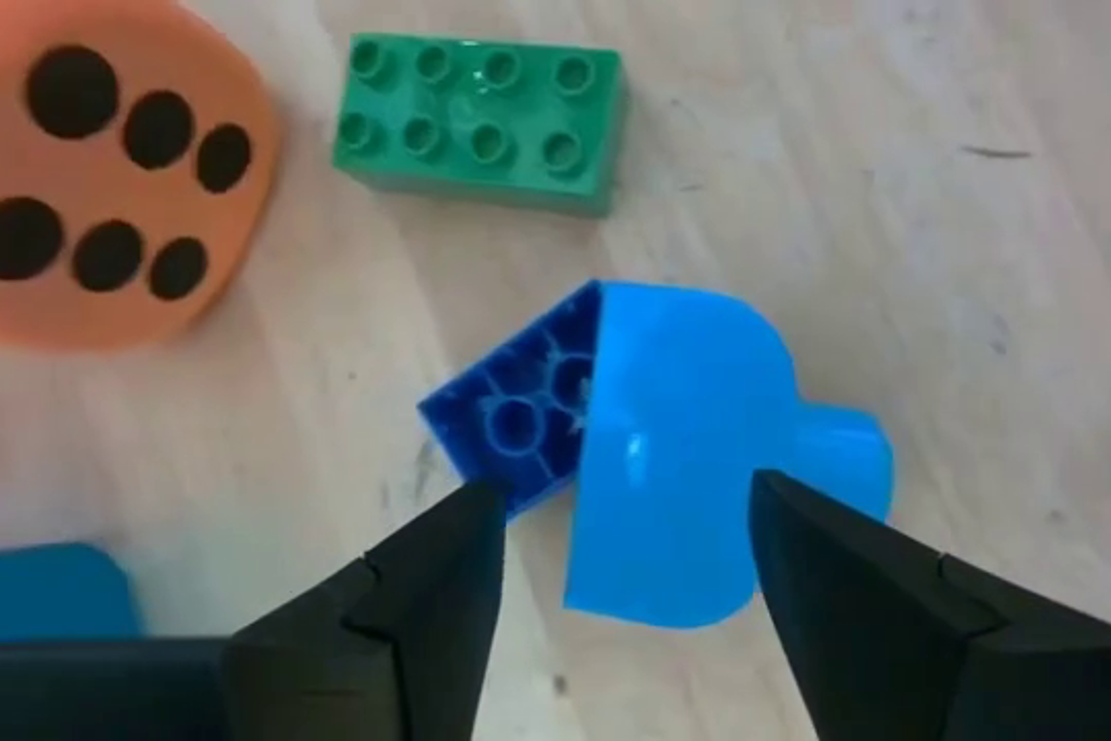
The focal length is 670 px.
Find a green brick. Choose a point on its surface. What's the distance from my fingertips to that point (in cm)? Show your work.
Where the fingertips would meet: pixel (622, 494), depth ≈ 11.0 cm
Green brick: pixel (480, 120), depth ≈ 14.3 cm
Forward = object depth - fingertip depth = 14.3 - 11.0 = 3.3 cm
Right of the fingertips ≈ -2.7 cm
Down from the fingertips ≈ -7.4 cm
Total distance = √(forward² + right² + down²) = √(3.3² + (-2.7)² + (-7.4)²) = 8.5 cm
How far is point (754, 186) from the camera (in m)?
0.151
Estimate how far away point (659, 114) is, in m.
0.156
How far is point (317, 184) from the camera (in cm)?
17.6
